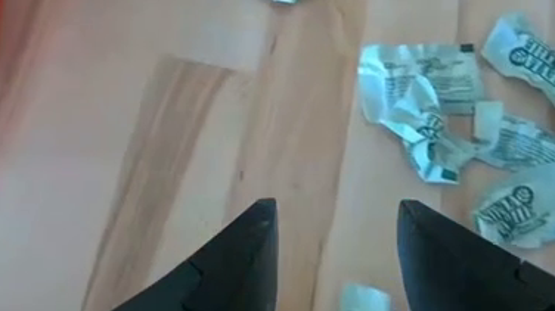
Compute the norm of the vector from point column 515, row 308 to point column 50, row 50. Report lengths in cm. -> 19.9 cm
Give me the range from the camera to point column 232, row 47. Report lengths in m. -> 0.208 m
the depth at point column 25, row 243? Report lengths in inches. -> 7.2 in
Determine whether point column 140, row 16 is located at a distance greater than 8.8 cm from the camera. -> Yep
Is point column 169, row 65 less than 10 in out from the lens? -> Yep
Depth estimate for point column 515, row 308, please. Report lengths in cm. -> 6.0 cm
